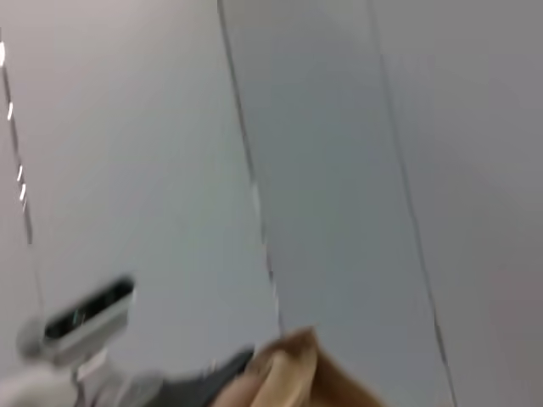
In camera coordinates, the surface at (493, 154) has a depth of 547 millimeters.
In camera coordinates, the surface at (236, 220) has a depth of 967 millimeters.
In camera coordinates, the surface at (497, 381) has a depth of 581 millimeters.
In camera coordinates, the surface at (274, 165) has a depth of 920 millimeters.
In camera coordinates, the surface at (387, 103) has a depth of 667 millimeters.
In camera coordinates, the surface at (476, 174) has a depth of 568 millimeters.
